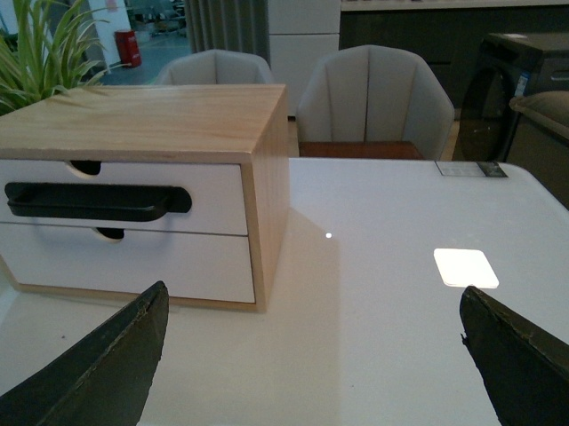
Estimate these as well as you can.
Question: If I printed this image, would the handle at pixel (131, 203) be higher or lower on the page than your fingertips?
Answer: higher

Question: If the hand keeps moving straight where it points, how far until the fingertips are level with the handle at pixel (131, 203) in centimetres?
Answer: 22 centimetres

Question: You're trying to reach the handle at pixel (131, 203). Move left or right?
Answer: left

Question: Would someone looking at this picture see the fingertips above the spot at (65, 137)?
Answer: no

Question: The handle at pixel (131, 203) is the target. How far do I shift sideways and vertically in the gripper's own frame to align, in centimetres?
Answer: left 15 centimetres; down 9 centimetres

